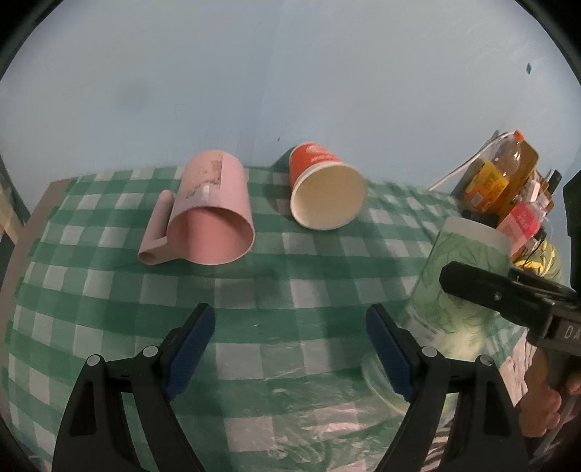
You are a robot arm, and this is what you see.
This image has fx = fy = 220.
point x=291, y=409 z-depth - 5.3 in
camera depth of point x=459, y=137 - 12.6 in
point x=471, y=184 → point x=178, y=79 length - 24.8 in
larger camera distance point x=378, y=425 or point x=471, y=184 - Point x=471, y=184
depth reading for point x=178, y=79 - 7.3 in
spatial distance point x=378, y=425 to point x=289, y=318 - 5.1 in
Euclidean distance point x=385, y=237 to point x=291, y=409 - 9.3 in
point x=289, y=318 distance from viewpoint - 7.2 in
